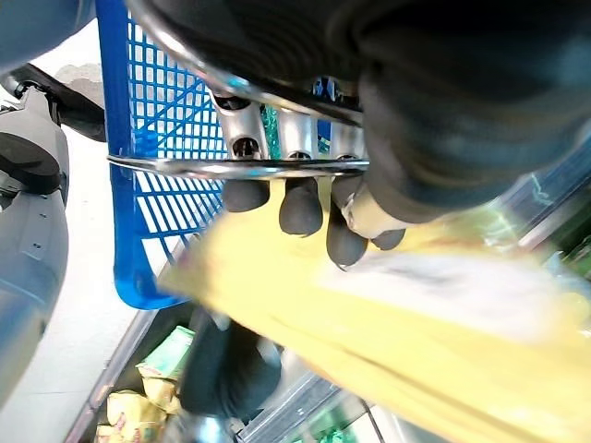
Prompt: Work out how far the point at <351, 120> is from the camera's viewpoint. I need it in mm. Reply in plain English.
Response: Measured from the camera, the point at <351, 120> is 106 mm away.

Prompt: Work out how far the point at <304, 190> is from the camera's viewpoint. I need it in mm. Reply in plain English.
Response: Measured from the camera, the point at <304, 190> is 127 mm away.

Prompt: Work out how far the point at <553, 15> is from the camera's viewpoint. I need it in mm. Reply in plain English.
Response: Measured from the camera, the point at <553, 15> is 40 mm away.

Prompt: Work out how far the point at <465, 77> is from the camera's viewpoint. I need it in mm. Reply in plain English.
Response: Measured from the camera, the point at <465, 77> is 48 mm away.

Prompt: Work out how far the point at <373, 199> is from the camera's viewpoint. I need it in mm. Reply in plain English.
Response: Measured from the camera, the point at <373, 199> is 87 mm away.

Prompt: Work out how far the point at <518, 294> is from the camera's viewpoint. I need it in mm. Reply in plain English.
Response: Measured from the camera, the point at <518, 294> is 182 mm away.

